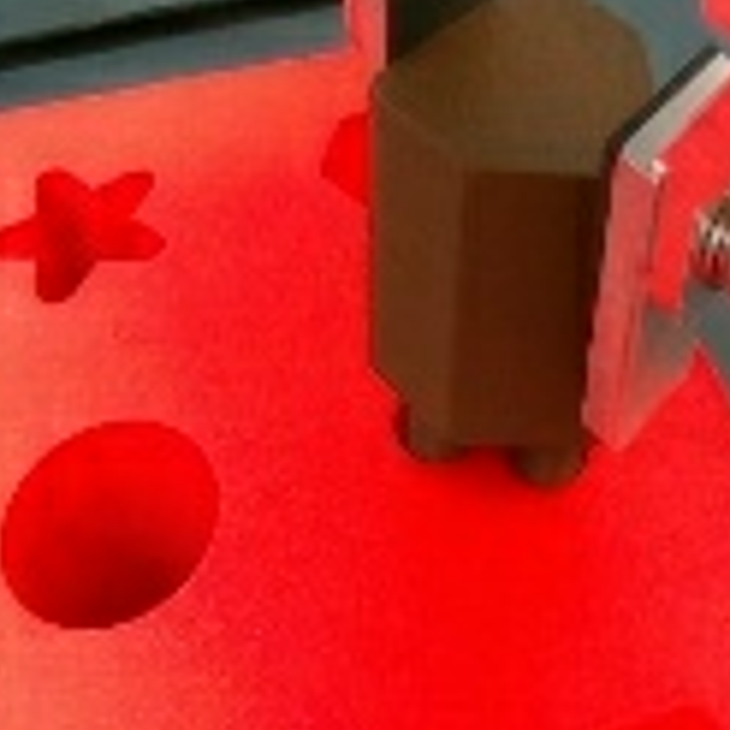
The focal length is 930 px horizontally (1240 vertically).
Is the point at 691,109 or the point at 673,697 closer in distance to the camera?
the point at 691,109

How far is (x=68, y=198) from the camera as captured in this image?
22.2 centimetres

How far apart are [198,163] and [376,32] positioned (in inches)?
3.87

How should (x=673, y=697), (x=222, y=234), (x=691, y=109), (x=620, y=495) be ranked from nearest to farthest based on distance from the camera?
(x=691, y=109)
(x=673, y=697)
(x=620, y=495)
(x=222, y=234)

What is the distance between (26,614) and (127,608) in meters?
0.04

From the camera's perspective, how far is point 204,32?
1.204 feet

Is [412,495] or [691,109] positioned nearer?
[691,109]

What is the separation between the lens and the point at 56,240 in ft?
0.72

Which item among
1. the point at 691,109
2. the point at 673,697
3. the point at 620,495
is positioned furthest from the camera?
the point at 620,495

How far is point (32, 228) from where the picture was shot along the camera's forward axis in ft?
0.70

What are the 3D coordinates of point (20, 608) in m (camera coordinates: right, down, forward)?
(-0.054, 0.029, 0.152)

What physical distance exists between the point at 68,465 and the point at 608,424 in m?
0.10

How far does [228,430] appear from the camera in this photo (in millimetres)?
173

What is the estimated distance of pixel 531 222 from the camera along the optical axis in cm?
12.3

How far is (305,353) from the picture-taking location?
0.603 feet

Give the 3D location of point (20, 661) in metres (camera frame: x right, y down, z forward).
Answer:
(-0.053, 0.034, 0.146)

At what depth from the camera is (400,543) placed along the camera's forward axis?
6.14 inches

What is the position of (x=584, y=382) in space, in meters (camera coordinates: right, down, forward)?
(0.032, 0.002, 0.135)

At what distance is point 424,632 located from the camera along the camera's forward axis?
0.15m

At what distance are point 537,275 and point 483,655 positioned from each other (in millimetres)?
46

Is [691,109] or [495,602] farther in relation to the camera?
[495,602]

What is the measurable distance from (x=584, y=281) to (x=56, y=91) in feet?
0.88
